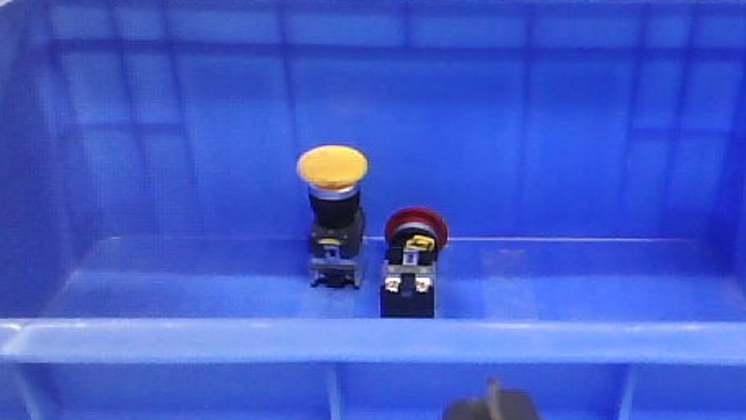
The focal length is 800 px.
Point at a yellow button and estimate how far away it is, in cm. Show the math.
Position in the image: (327, 165)
Edge pixels: (297, 167), (366, 167)
Size in the image = 366 − 297 = 69 px
Actual size ≈ 3.6 cm
Depth = focal length × actual size / size in the image = 800 × 3.6 / 69 = 41.7 cm
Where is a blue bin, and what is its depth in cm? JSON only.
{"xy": [723, 247], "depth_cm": 48.7}
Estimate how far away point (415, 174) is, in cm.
47.5
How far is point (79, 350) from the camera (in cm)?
17.0
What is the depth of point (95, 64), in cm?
43.8
